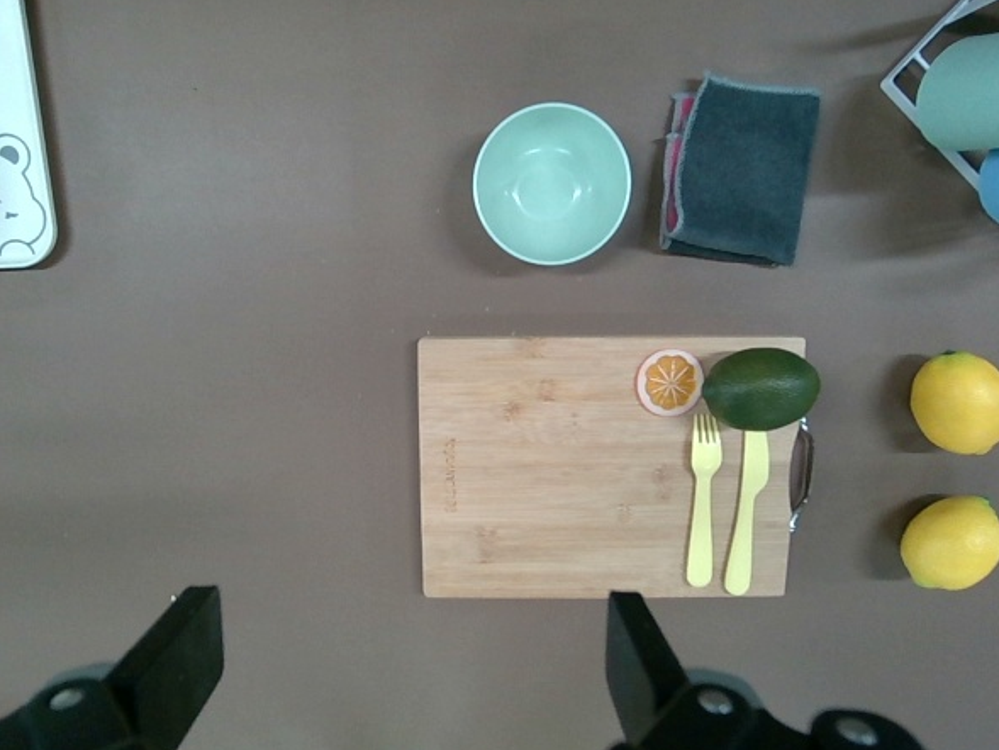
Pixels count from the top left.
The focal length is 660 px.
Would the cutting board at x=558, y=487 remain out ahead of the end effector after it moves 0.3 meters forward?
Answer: yes
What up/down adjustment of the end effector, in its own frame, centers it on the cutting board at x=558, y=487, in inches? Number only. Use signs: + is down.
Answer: 3.7
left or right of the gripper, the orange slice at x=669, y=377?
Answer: right
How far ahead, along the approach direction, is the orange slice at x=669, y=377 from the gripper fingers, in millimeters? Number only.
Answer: 393
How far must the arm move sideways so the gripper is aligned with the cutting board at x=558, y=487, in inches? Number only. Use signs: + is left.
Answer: -3.9
